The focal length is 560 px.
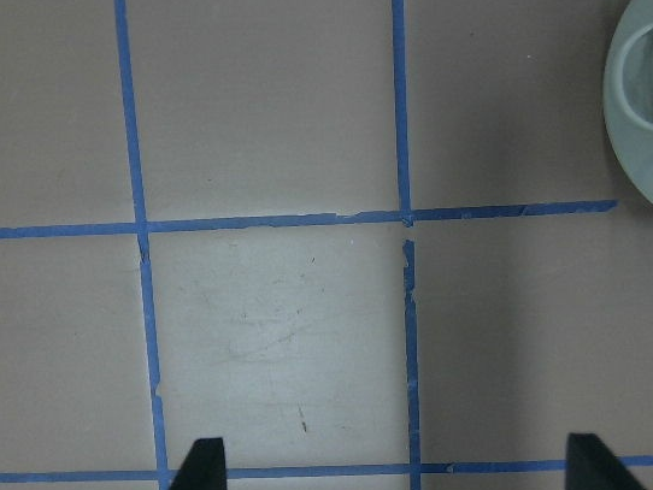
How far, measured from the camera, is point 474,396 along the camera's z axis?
510 millimetres

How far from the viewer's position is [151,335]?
1.726 feet

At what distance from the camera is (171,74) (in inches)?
19.50

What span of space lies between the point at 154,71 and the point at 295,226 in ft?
0.602

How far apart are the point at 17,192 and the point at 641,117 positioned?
0.524 meters

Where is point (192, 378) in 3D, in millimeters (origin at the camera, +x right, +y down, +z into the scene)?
(-126, 126, 528)

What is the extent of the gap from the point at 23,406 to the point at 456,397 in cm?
41.1

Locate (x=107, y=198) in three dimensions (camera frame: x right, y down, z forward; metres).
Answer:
(-0.198, -0.042, 0.513)

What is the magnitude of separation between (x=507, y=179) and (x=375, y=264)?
13.8 cm

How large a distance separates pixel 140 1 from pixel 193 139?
0.125 metres

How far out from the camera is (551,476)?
51.4 cm

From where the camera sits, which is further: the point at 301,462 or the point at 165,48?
the point at 301,462

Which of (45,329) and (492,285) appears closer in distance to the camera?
(492,285)

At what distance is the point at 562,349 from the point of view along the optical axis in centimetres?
49.8

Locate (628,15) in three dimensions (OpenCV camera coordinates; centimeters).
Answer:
(22.6, -17.2, 40.7)

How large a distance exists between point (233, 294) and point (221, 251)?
0.041 meters

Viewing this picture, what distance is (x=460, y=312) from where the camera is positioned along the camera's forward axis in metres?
0.501

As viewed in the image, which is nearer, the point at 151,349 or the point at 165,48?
the point at 165,48

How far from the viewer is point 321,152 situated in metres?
0.493

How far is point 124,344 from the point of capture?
52.9 cm

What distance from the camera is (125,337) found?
0.528m
